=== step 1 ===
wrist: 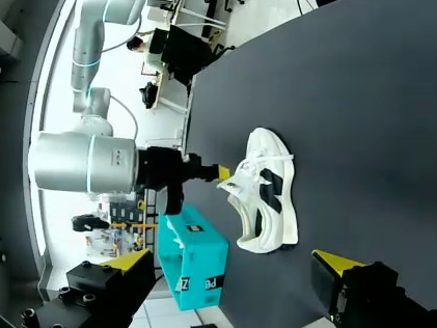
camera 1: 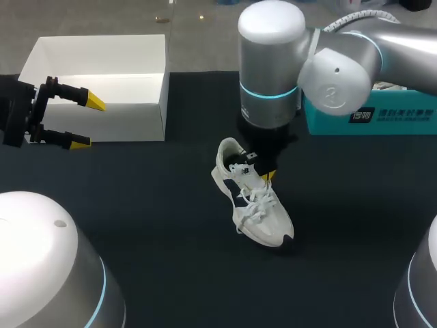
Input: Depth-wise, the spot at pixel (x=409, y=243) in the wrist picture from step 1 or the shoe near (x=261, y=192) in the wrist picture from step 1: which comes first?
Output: It looks like the spot at pixel (x=409, y=243) in the wrist picture from step 1 is nearer.
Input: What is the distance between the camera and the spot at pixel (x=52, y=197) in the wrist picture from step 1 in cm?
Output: I'd say 278.8 cm.
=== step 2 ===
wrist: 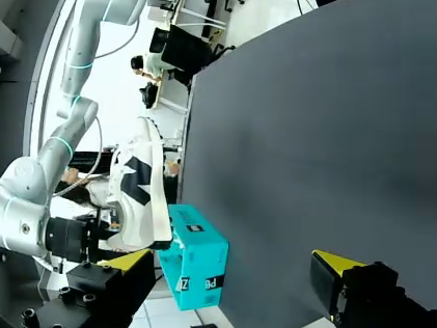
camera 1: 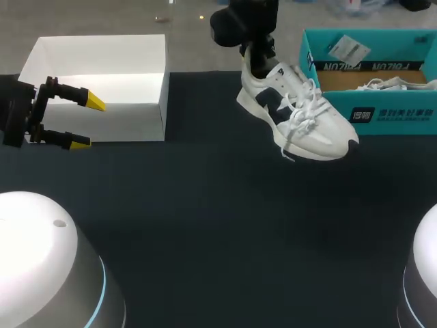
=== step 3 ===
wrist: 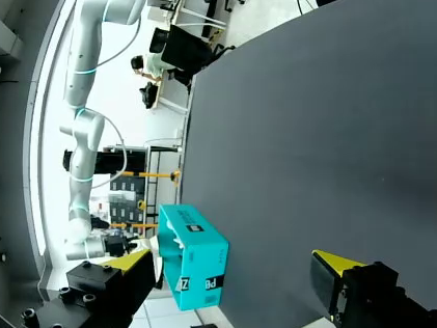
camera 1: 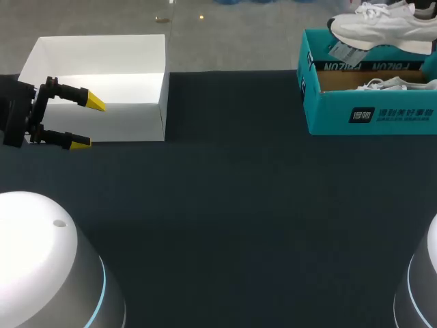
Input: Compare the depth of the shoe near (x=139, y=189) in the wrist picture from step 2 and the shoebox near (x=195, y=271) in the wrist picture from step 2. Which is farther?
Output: The shoebox, it's more distant.
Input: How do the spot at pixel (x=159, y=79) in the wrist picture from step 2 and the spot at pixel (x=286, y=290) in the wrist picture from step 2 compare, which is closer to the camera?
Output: The spot at pixel (x=286, y=290) in the wrist picture from step 2, by the look of it.
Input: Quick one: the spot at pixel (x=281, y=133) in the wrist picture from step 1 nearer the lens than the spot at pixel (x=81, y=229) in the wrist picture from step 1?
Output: yep
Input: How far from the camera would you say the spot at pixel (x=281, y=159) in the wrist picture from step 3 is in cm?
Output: I'd estimate 50.2 cm.
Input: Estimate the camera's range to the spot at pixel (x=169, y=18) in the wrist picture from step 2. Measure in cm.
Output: Roughly 281.4 cm.
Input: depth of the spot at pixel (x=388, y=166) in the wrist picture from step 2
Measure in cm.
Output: Maybe 26.6 cm.
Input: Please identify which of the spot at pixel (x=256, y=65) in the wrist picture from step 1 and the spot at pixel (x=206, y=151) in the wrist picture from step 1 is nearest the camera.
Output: That would be the spot at pixel (x=256, y=65) in the wrist picture from step 1.
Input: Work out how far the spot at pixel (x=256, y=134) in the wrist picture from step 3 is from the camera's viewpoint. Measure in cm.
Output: Roughly 60.6 cm from the viewpoint.
